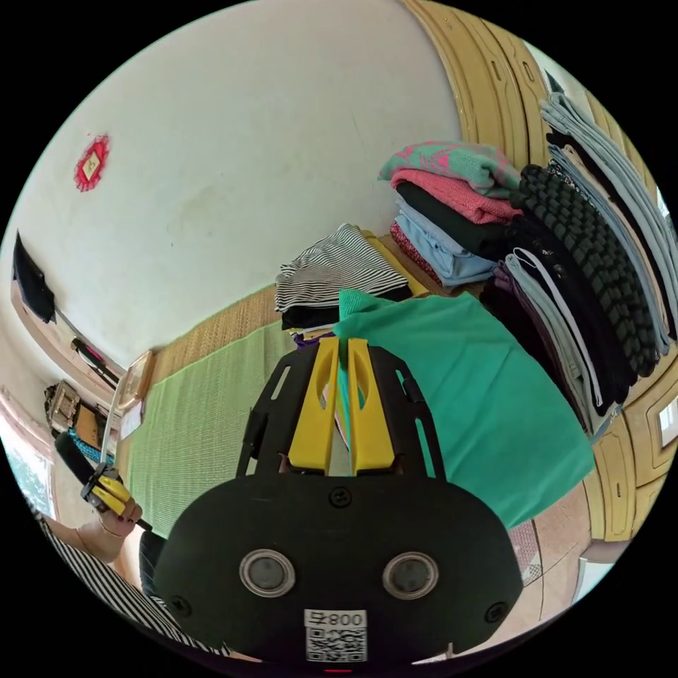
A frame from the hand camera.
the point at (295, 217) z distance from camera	78cm
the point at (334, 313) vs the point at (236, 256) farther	The point at (236, 256)
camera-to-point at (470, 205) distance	38cm
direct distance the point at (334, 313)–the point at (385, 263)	21cm
